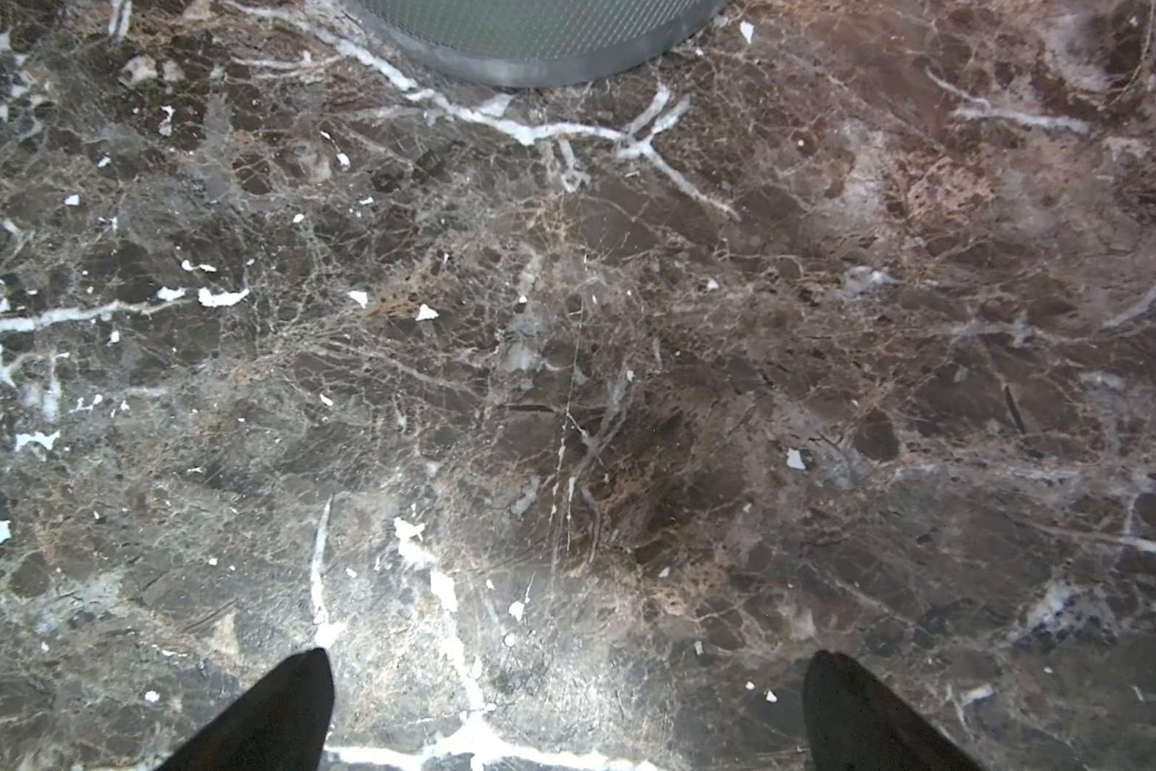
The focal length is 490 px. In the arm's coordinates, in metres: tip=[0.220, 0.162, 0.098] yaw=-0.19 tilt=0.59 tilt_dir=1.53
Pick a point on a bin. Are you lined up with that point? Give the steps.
Bin: pixel (535, 14)
Where the gripper would land: (582, 575)
Error right in the image ≈ -0.015 m
Error up in the image ≈ 0.188 m
Image right, in the arm's axes = (cos(yaw), sin(yaw)) = (cos(-0.19), sin(-0.19)) = (0.982, -0.189)
Image up, in the arm's axes = (-sin(yaw), cos(yaw)) = (0.189, 0.982)
Move = error right · image right + error up · image up = -0.015 · (0.982, -0.189) + 0.188 · (0.189, 0.982) = (0.021, 0.187) m
New position = tip + move = (0.220, 0.162) + (0.021, 0.187) = (0.241, 0.349) m
Distance to move = √(0.021² + 0.187²) = 0.188 m
Lined up (within 0.02 m)? 0.188 ≥ 0.02, so no
